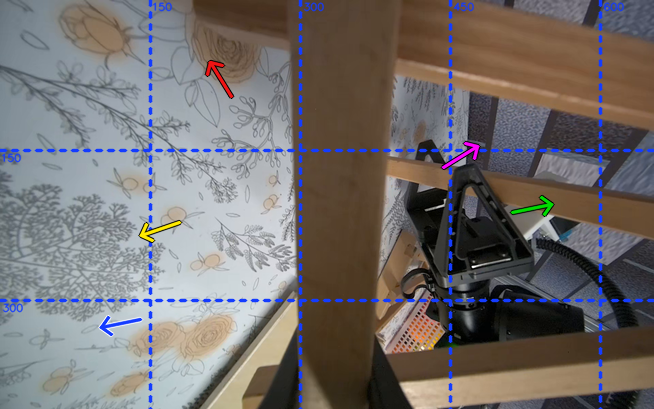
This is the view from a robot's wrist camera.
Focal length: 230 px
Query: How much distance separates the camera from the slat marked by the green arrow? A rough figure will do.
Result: 16 centimeters
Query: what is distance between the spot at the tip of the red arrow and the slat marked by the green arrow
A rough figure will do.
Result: 24 centimeters
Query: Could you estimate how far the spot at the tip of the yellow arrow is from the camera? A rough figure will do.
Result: 14 centimeters
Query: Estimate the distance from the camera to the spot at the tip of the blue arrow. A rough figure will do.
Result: 15 centimeters
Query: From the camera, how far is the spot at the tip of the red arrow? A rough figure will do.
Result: 13 centimeters
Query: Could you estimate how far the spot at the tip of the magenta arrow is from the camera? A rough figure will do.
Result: 49 centimeters
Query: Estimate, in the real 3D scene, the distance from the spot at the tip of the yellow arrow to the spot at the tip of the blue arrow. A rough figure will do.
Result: 6 centimeters
